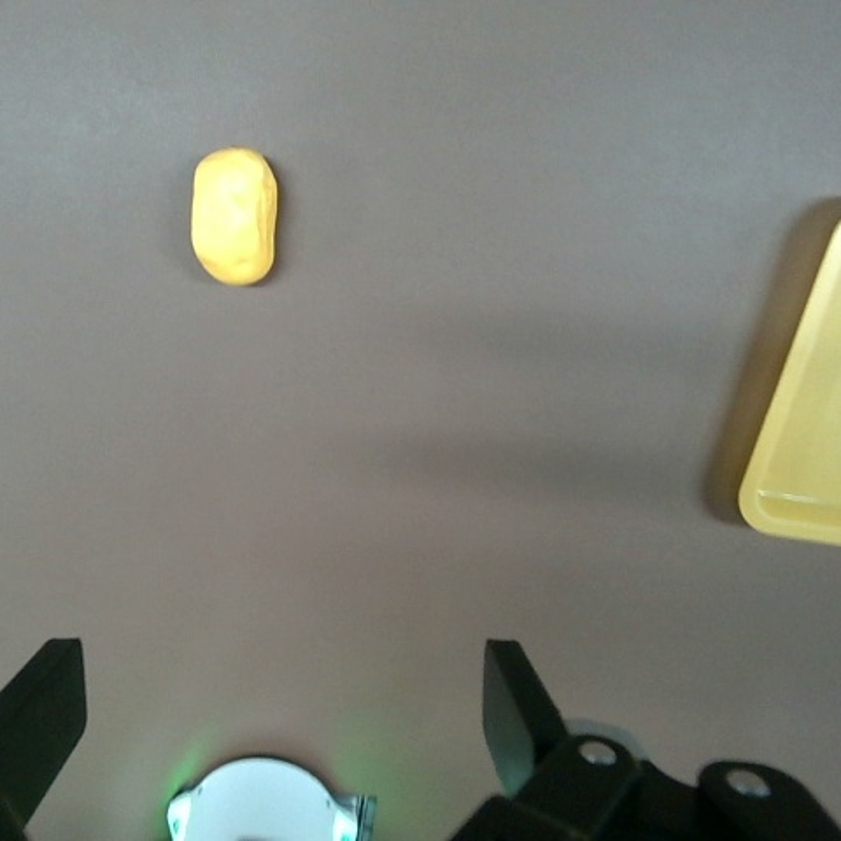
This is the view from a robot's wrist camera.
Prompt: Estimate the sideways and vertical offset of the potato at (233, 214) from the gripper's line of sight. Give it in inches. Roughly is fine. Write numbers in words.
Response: left by two inches / up by seven inches

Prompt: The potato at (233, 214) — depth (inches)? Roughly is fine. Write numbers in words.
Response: eighteen inches

